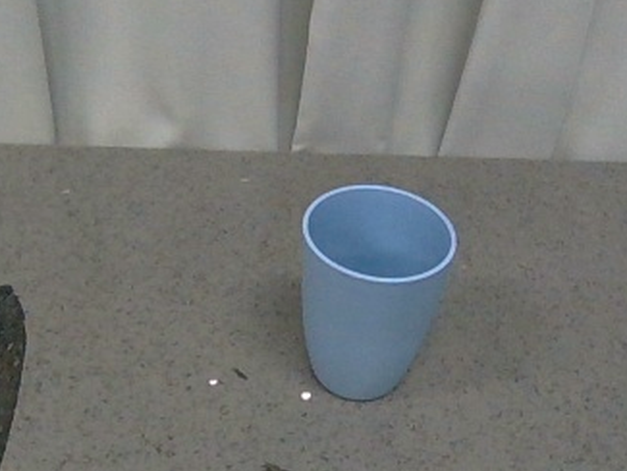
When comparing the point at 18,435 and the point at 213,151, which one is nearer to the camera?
the point at 18,435

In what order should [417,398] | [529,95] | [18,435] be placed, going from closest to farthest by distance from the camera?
[18,435]
[417,398]
[529,95]

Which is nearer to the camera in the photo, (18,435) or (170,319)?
(18,435)

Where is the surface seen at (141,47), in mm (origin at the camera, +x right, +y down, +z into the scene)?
(-134, -147, 585)

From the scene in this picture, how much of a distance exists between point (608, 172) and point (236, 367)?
39.0cm

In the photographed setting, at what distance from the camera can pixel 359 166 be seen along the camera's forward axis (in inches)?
25.13

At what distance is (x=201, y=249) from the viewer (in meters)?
0.535

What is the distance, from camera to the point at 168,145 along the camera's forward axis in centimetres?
63.9

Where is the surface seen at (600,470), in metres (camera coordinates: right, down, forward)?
(0.151, 0.123, 0.425)

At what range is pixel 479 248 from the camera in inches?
22.39

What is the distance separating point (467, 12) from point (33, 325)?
0.393 m

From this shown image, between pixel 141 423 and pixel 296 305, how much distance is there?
12.9cm

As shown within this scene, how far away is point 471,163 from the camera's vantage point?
0.660 metres

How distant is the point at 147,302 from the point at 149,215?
0.093m

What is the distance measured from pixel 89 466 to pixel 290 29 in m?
0.357

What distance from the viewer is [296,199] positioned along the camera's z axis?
59.5cm

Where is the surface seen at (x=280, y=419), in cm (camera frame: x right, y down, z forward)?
(-1.8, 10.0, 42.9)

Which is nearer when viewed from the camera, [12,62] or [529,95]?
[12,62]

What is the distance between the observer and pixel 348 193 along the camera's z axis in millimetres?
428

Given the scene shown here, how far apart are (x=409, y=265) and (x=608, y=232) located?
231mm

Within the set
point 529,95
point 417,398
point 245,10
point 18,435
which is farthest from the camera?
point 529,95

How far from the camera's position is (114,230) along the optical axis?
544mm

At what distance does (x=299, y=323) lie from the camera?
48.8 centimetres
